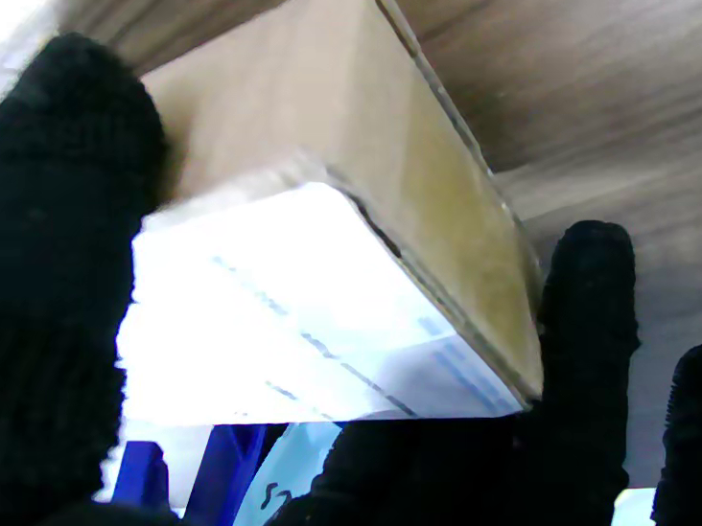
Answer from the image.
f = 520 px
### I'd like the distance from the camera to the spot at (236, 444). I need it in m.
0.265 meters

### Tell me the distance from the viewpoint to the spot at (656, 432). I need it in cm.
24.9 centimeters

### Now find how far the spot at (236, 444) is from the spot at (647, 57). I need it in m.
0.239 meters

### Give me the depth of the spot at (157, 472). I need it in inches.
10.3 inches

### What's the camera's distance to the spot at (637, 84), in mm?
115 millimeters

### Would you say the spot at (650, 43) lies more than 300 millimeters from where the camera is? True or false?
false

